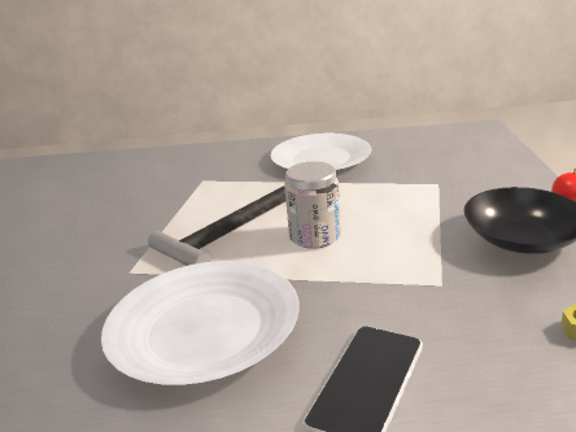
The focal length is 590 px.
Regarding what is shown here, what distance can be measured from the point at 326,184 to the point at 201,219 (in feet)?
0.816

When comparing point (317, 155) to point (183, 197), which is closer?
point (183, 197)

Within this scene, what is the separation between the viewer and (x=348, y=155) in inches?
45.04

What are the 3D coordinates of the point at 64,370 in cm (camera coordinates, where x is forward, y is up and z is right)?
(68.2, -16.8, -24.4)

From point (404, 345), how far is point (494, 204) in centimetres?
33.7

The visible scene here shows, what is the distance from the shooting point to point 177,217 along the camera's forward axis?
3.220 ft

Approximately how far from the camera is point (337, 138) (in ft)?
3.943

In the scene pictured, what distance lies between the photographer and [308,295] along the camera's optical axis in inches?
29.94

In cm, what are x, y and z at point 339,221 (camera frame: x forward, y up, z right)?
(85.7, -0.8, 7.4)

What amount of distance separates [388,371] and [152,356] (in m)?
0.261

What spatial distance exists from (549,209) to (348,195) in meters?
0.319

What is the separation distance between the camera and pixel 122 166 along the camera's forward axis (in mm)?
1196

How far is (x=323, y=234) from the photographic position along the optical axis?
84.1 cm

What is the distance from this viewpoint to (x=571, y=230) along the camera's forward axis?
2.650 feet

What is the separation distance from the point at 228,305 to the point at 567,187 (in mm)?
525

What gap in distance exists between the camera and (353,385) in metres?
0.604

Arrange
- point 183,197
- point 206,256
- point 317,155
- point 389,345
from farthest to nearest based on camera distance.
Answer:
point 317,155 → point 183,197 → point 206,256 → point 389,345

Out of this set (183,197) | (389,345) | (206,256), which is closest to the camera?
(389,345)

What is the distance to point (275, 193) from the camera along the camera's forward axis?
3.184ft

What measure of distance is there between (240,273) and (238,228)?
0.151 metres

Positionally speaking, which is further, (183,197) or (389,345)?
(183,197)

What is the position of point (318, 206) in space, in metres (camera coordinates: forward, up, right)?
(0.819, 0.013, 0.042)
